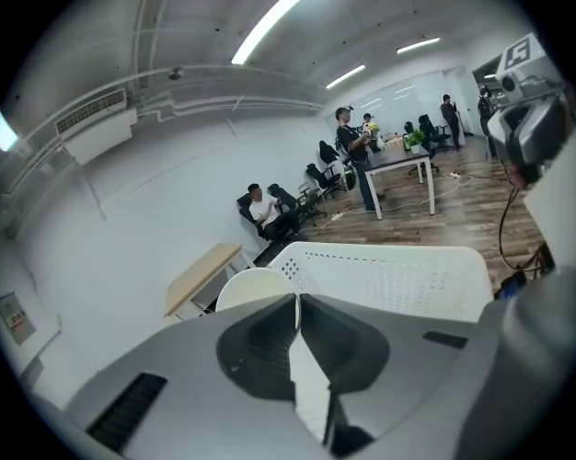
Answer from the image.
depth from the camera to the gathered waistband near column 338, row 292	Not in the image.
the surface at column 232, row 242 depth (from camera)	2.30 meters.
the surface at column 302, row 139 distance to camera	3.62 meters.
